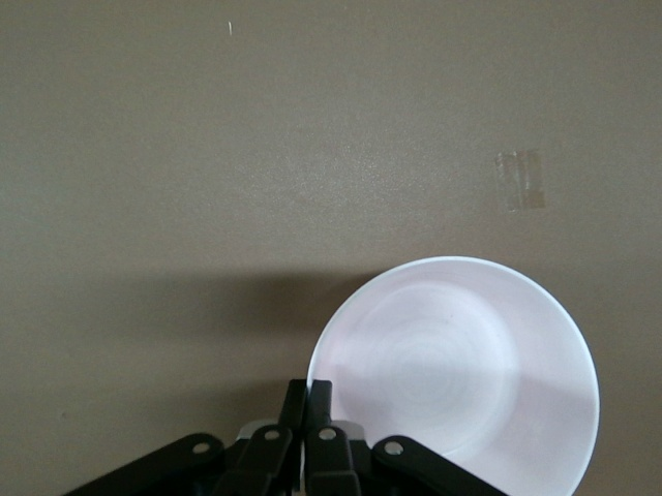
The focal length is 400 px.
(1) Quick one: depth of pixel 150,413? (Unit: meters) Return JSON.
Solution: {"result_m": 0.197}
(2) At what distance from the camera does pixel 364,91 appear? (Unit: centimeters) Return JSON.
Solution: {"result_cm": 19.4}
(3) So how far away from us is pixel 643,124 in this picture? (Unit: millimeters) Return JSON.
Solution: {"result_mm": 197}
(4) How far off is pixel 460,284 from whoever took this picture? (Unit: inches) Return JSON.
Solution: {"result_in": 7.3}
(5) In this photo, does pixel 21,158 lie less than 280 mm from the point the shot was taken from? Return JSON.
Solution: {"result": true}
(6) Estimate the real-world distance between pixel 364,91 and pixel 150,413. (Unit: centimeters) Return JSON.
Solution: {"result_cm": 19.1}
